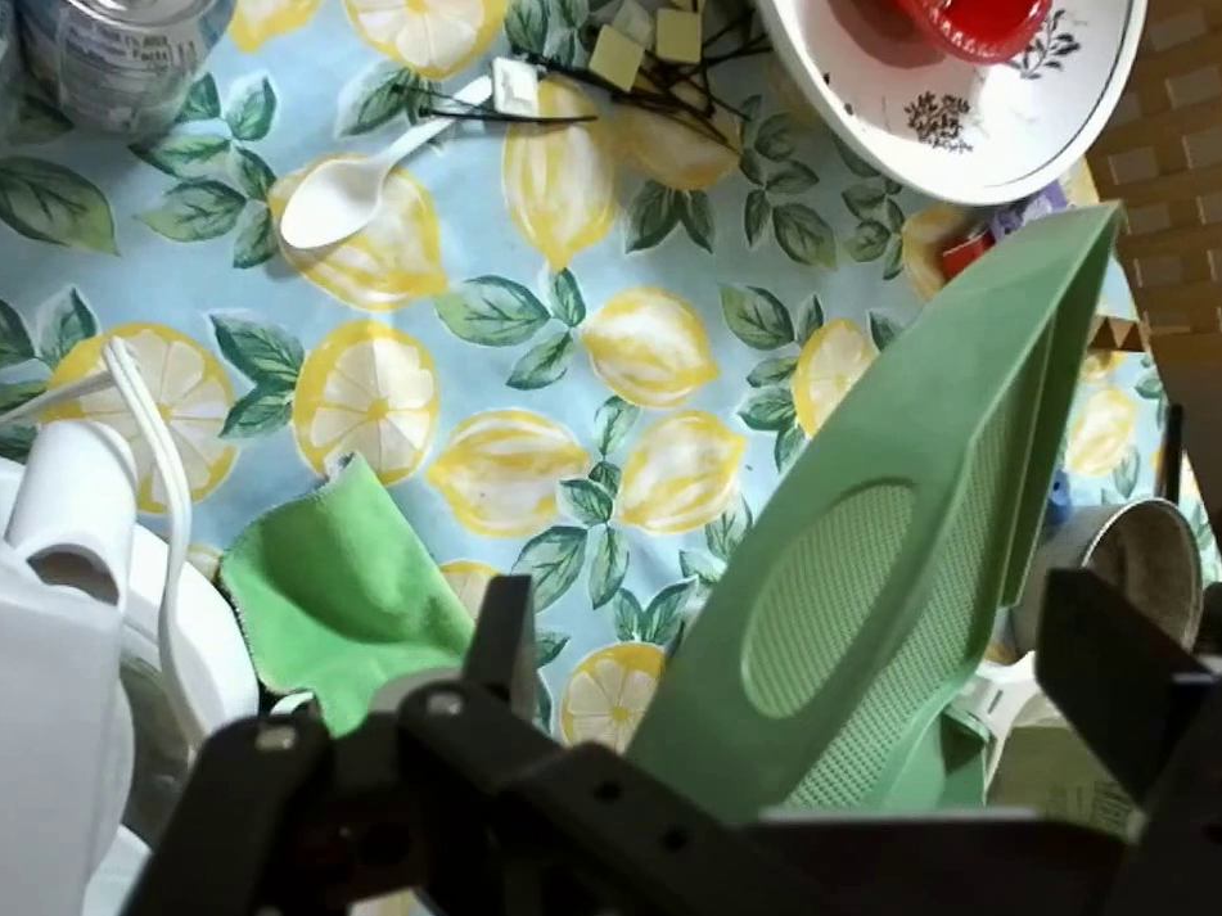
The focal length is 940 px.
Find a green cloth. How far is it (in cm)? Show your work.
Position in the image: (354, 618)
Endpoints: (277, 508), (386, 681)
Span in the image = √((386 - 277)² + (681 - 508)²) = 204 px
Physical span ≈ 9.1 cm
Distance from the camera = focal length · physical span / span in the image = 940 · 9.1 / 204 = 41.9 cm
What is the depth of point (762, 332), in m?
0.557
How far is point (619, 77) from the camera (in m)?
0.491
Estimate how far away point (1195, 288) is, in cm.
89.9
